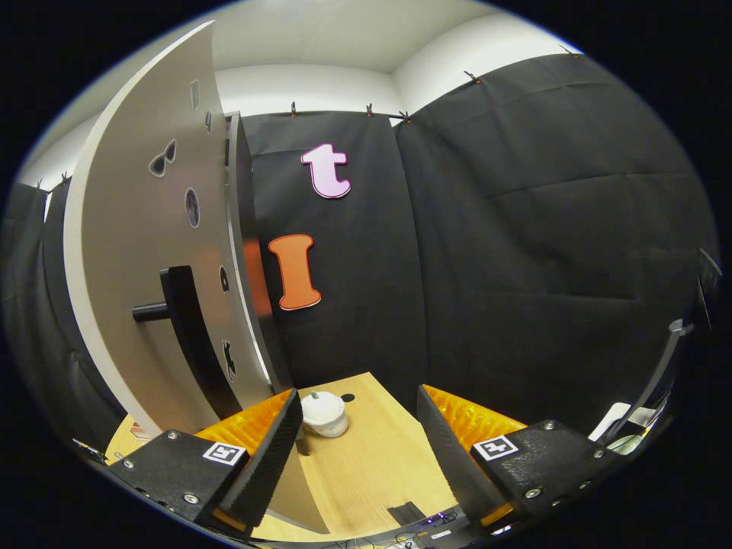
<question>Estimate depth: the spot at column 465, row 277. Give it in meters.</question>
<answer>0.904 m</answer>
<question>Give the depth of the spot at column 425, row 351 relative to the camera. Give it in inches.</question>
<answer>46.5 in</answer>
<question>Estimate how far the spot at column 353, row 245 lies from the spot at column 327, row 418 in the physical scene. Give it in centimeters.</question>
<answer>75.1 cm</answer>
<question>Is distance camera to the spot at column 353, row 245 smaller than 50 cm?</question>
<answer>no</answer>
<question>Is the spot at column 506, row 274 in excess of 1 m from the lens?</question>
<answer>no</answer>
